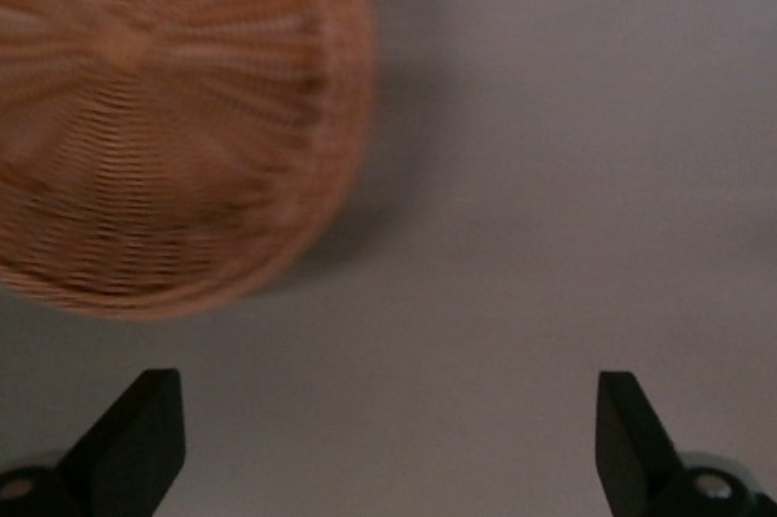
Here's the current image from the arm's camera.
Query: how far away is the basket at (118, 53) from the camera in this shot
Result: 39 cm.
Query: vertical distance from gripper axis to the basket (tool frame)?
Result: Up: 7 cm.
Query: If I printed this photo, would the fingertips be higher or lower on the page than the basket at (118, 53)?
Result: Lower.
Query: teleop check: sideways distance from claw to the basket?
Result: Left: 17 cm.
